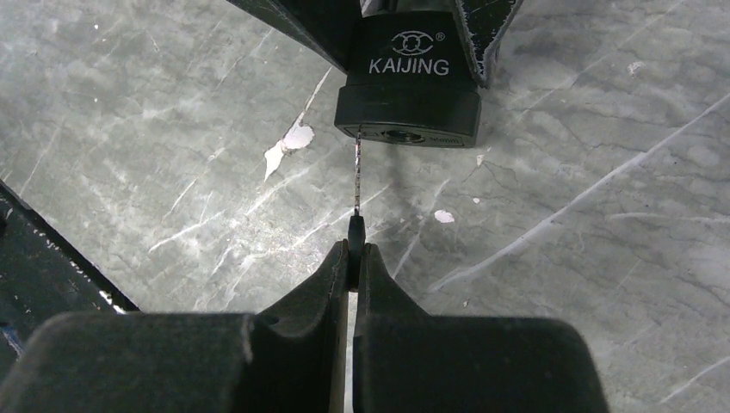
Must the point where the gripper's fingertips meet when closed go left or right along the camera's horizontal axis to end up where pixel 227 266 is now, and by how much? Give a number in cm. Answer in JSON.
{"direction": "left", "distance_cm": 6.8}

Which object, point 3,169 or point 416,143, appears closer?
point 416,143

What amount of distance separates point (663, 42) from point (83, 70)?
298 millimetres

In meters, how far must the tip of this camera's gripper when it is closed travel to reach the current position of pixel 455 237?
0.04

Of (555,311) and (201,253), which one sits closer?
(555,311)

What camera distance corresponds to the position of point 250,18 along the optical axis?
193 mm

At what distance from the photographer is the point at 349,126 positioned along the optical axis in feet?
0.48

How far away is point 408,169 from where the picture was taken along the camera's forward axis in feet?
0.55

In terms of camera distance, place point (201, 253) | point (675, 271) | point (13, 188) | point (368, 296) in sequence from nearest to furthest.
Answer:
point (368, 296)
point (675, 271)
point (201, 253)
point (13, 188)

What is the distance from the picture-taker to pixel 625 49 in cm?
14.6

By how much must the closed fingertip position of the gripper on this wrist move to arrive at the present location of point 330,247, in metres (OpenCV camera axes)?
(-0.014, 0.001, 0.027)

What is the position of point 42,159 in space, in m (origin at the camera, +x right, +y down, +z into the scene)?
(-0.205, -0.028, 0.230)

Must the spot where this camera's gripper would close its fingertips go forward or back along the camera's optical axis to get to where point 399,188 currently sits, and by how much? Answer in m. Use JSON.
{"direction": "forward", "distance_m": 0.019}

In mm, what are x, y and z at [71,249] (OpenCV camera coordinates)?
(-182, 27, 224)

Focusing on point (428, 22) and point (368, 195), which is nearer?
point (428, 22)

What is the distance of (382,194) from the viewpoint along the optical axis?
0.558 feet

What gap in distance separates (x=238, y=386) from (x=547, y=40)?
17.1 centimetres

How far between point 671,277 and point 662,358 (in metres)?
0.03

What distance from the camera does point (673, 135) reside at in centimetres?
14.1

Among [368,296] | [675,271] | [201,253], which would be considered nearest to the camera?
[368,296]

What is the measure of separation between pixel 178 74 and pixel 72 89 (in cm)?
7.9

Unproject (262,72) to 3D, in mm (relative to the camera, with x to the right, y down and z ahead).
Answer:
(-55, -67, 190)

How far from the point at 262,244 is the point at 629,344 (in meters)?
0.16

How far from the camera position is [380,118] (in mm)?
140

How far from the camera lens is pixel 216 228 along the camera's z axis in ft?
0.64

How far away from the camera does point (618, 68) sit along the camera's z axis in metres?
0.15

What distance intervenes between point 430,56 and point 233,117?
0.357 ft
